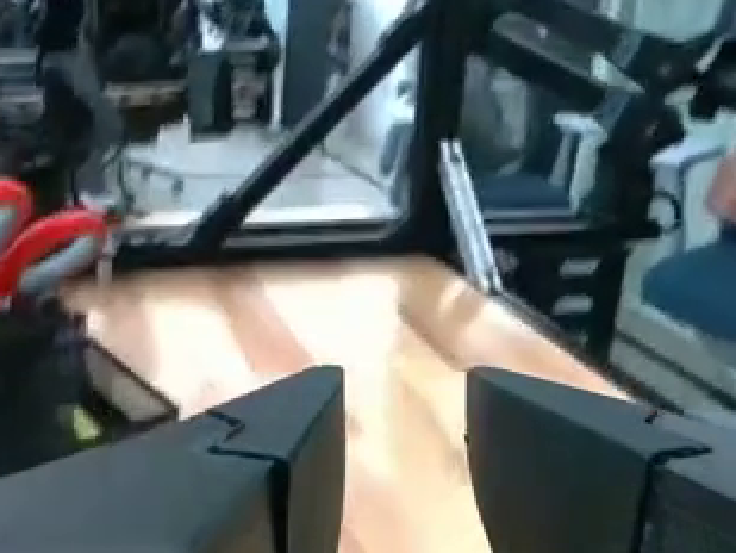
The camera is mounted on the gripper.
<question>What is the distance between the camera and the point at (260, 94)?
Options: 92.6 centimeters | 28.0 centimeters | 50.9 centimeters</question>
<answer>50.9 centimeters</answer>
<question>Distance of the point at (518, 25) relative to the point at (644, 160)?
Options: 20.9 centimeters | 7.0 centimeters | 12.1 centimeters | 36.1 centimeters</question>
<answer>20.9 centimeters</answer>
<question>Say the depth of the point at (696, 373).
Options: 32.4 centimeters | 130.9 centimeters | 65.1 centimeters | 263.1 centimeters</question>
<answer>263.1 centimeters</answer>
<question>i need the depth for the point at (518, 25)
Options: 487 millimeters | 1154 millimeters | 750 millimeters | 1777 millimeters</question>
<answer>750 millimeters</answer>
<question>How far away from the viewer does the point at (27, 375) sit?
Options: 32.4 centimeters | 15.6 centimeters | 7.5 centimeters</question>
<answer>32.4 centimeters</answer>
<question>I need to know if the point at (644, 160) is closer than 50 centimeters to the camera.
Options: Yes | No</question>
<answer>No</answer>
